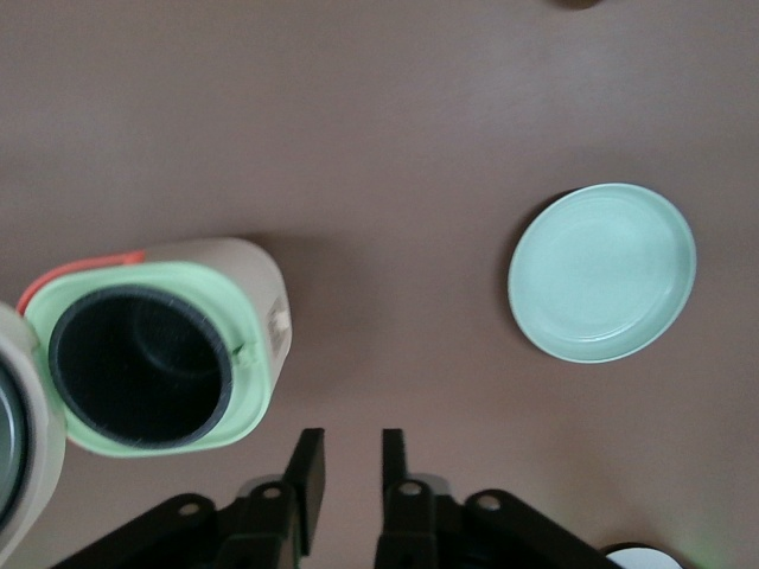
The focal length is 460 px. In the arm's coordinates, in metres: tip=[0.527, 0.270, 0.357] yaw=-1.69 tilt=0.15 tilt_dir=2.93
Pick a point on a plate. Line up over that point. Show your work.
Plate: pixel (601, 272)
Where the gripper would land: (381, 242)
Offset right in the picture ~ 0.243 m
Offset up in the picture ~ -0.037 m
Picture right, in the arm's axes = (cos(yaw), sin(yaw)) = (cos(-1.69), sin(-1.69)) = (-0.119, -0.993)
Picture up, in the arm's axes = (-sin(yaw), cos(yaw)) = (0.993, -0.119)
Move = offset right * picture right + offset up * picture up = 0.243 * (-0.119, -0.993) + (-0.037) * (0.993, -0.119) = (-0.066, -0.237) m
New position = tip + move = (0.527, 0.270) + (-0.066, -0.237) = (0.461, 0.033) m
Distance to move = sqrt((-0.066)**2 + (-0.237)**2) = 0.246 m
Lined up to begin with (within 0.02 m)? 0.246 >= 0.02, so no
